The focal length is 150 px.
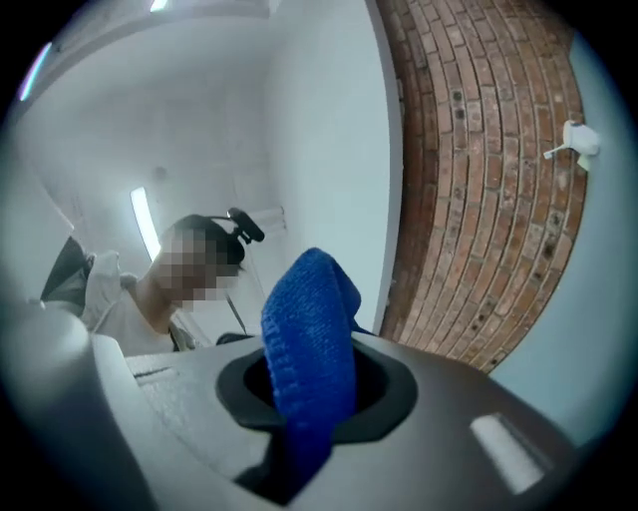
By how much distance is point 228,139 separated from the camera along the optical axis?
4.267ft

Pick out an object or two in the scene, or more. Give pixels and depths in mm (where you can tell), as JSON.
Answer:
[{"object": "brick floor", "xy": [479, 169]}, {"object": "mug", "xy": [579, 139]}, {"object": "bright blue cloth", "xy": [311, 320], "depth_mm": 76}]

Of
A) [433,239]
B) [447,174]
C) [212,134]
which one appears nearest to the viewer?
[447,174]

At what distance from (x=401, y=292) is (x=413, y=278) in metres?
0.13

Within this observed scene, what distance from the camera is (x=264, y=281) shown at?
215.1 centimetres

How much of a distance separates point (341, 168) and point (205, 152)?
5.266 feet

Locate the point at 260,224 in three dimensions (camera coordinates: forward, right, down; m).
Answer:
(1.637, -0.661, -0.349)

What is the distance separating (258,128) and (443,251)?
2092 millimetres

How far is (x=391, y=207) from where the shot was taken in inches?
22.37

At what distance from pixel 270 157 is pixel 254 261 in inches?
52.36

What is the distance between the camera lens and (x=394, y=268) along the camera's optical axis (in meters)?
0.78

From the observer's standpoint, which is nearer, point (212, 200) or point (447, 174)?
point (447, 174)

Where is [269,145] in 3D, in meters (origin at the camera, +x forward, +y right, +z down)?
(1.438, -0.552, -1.229)

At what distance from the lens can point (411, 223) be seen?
621mm

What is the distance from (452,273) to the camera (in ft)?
1.67

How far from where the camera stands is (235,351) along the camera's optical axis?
66mm

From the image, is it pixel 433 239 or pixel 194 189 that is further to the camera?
pixel 194 189

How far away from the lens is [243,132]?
1.34 metres
